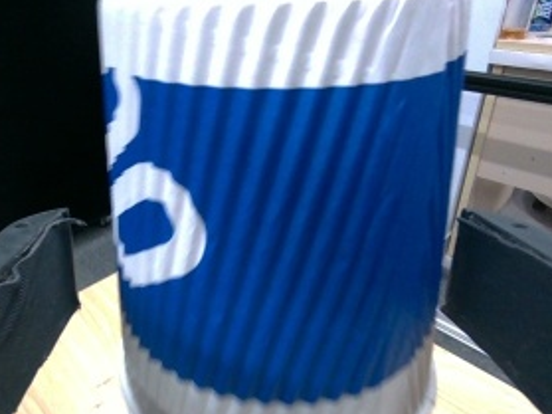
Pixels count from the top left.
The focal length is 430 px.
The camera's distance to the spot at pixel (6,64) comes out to 101.1 centimetres.
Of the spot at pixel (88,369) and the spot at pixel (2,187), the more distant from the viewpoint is the spot at pixel (2,187).
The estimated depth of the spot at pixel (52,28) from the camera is 106.1 centimetres.
